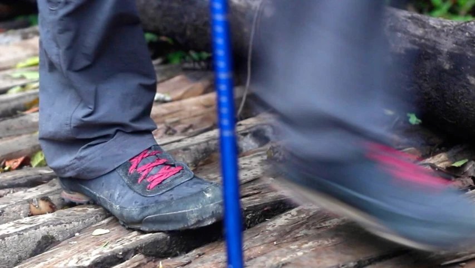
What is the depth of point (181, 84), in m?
2.865
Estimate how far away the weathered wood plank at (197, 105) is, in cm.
254.1
